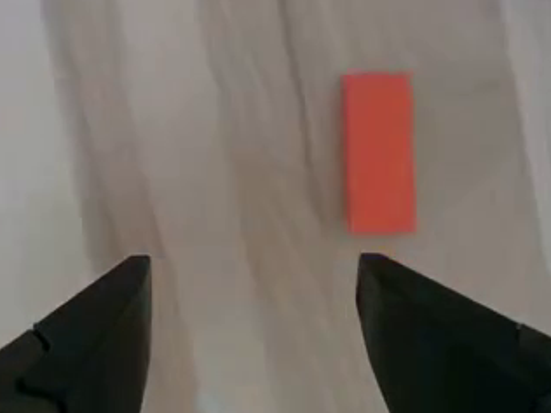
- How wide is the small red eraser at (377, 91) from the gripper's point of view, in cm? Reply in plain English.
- The small red eraser at (377, 91) measures 2.0 cm across.
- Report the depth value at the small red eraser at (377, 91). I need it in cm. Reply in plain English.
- The camera sees the small red eraser at (377, 91) at a depth of 16.8 cm.
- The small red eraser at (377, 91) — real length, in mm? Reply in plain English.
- The estimate for the length of the small red eraser at (377, 91) is 47 mm.
